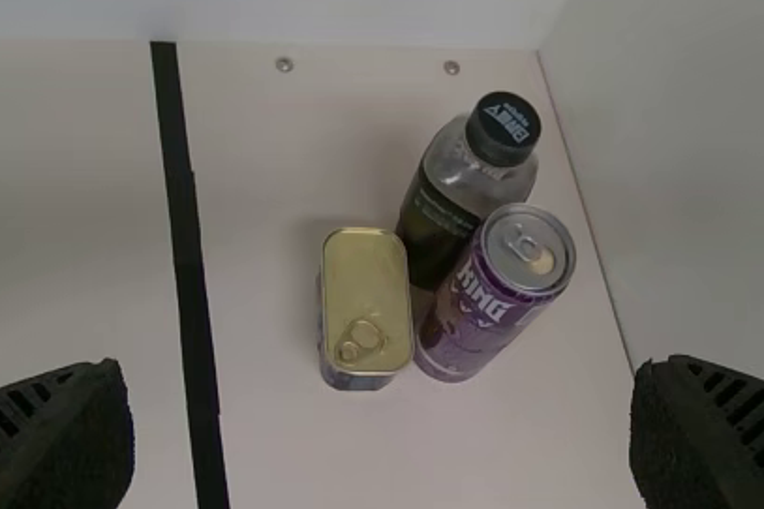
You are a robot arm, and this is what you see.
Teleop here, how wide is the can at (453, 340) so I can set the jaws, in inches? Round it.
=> around 2 in
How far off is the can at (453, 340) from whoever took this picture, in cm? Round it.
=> around 46 cm
